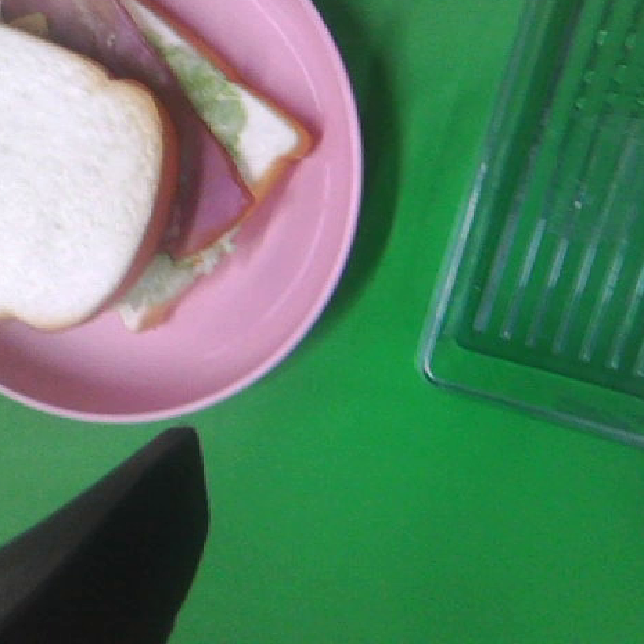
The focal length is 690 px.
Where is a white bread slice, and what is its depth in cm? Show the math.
Location: (74, 144)
Edge pixels: (74, 53), (74, 324)
Size in pixels = 324 − 53 = 271 px
Actual size ≈ 10.0 cm
Depth = focal length × actual size ÷ size in pixels = 690 × 10.0 ÷ 271 = 25.5 cm
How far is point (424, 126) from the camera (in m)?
0.29
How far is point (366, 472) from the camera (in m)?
0.31
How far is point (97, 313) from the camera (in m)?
0.26
